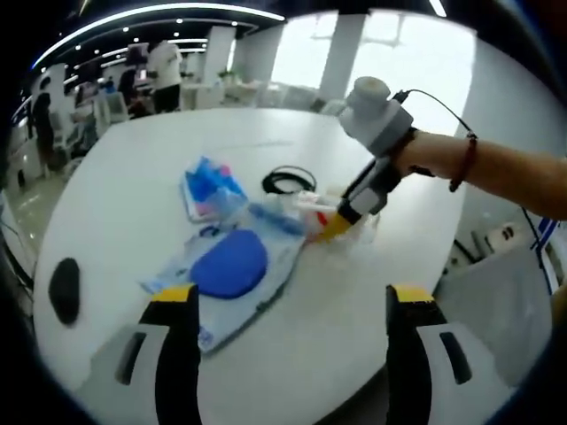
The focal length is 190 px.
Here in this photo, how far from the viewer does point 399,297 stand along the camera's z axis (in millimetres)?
81

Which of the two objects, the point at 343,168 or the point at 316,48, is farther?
the point at 316,48

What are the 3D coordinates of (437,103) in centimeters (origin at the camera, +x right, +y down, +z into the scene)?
(170.5, -122.2, 143.4)

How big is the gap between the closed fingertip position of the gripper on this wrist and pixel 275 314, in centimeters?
8.7

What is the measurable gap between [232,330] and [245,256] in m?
0.094

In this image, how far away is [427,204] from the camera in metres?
0.488

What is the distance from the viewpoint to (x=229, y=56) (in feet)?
12.110

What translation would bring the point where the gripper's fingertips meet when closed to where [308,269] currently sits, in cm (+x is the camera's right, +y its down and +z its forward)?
(2.6, 3.0, 11.3)

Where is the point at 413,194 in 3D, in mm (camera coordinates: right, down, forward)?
(392, -43, 513)

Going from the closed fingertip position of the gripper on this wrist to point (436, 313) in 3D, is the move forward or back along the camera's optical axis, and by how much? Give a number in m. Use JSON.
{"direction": "back", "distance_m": 0.065}

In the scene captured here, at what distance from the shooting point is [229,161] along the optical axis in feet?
1.393

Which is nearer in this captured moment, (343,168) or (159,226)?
(159,226)

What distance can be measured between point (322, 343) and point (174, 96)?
2802mm

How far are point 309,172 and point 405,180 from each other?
402mm

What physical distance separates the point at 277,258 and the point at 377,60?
2936mm

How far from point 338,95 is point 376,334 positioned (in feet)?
10.340

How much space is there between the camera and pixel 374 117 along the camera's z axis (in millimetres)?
159

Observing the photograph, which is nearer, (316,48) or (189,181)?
(189,181)

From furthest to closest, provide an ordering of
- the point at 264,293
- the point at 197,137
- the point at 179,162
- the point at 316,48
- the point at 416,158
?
the point at 316,48, the point at 197,137, the point at 179,162, the point at 264,293, the point at 416,158

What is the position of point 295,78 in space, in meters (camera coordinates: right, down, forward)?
(0.089, -2.645, 3.191)

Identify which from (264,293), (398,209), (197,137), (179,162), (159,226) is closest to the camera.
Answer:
(264,293)

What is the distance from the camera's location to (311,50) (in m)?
2.640

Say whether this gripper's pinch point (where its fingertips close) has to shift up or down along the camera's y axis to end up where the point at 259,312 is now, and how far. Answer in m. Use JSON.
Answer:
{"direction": "down", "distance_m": 0.062}

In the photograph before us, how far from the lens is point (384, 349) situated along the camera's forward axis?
0.509 feet

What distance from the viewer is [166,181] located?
0.316m

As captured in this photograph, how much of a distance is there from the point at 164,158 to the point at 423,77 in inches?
104.01

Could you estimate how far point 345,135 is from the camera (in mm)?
902
